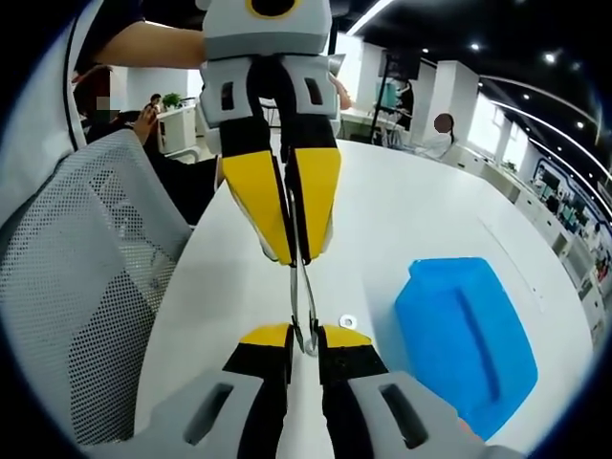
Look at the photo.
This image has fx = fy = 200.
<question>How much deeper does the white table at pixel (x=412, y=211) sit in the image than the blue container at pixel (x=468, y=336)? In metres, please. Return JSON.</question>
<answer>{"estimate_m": 0.185}</answer>
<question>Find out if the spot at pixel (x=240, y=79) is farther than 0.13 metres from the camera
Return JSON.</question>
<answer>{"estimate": false}</answer>
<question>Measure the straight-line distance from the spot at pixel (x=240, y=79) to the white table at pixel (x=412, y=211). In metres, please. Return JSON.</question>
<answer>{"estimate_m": 0.337}</answer>
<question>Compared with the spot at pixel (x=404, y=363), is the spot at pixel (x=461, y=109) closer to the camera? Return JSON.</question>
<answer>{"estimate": false}</answer>
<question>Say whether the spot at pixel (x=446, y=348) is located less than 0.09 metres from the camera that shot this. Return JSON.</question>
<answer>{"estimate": false}</answer>
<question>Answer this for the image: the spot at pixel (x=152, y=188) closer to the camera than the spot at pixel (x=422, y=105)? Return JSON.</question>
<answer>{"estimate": true}</answer>
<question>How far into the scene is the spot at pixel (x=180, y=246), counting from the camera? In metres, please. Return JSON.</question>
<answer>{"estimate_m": 0.216}</answer>
